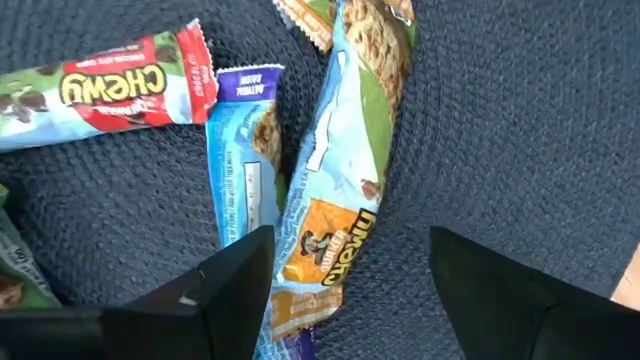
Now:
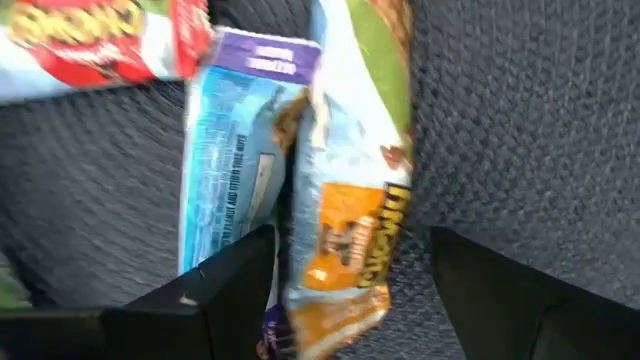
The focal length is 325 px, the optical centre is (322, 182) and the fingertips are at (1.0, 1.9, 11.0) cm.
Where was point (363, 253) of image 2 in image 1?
[333, 258]
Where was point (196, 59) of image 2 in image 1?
[207, 109]
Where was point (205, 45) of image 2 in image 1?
[214, 97]
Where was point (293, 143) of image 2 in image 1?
[287, 160]
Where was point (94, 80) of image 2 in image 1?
[122, 126]
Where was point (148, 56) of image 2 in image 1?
[168, 108]
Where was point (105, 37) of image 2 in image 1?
[135, 95]
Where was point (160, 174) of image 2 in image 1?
[175, 198]
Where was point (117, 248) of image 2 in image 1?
[139, 262]
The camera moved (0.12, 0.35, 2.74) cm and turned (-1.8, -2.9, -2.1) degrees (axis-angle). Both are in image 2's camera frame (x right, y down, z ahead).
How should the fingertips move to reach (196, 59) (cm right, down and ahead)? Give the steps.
Match in image 1: (207, 109)
Lens distortion: small
With the camera's turn undone = (207, 109) rotated by (1.8, 2.9, 2.1) degrees = (227, 96)
Parallax in y = 96 - 59 = 37 px
Pixels from centre = 96 - 182 = -86 px
Depth = (focal length * move down - pixels from centre * move ahead) / parallax = (325 * 0.35 - (-86) * 2.74) / 37 = (113.75 - (-235.64)) / 37 = 349.39 / 37 = 9.4 cm
Right of the camera = (x - centre x) * depth / focal length = (196 - 322) * 9.4 / 325 = -3.6 cm
Down from the camera = (y - centre y) * depth / focal length = (59 - 182) * 9.4 / 325 = -3.6 cm
Offset = (right, down, depth) - fingertips = (-3.6, -3.6, 9.4) - (1.0, 1.9, 11.0) = (-4.6, -5.5, -1.6) cm
Is that point where the fingertips would close? no
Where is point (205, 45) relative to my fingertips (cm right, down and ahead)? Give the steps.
Match in image 1: (214, 97)
Lens distortion: small
With the camera's turn undone = (214, 97) rotated by (1.8, 2.9, 2.1) degrees = (234, 84)
Parallax in y = 84 - 45 = 39 px
Pixels from centre = 84 - 182 = -98 px
Depth = (focal length * move down - pixels from centre * move ahead) / parallax = (325 * 0.35 - (-98) * 2.74) / 39 = (113.75 - (-268.52)) / 39 = 382.27 / 39 = 9.8 cm
Right of the camera = (x - centre x) * depth / focal length = (205 - 322) * 9.8 / 325 = -3.5 cm
Down from the camera = (y - centre y) * depth / focal length = (45 - 182) * 9.8 / 325 = -4.1 cm
Offset = (right, down, depth) - fingertips = (-3.5, -4.1, 9.8) - (1.0, 1.9, 11.0) = (-4.5, -6.0, -1.2) cm
Is that point where the fingertips would close? no
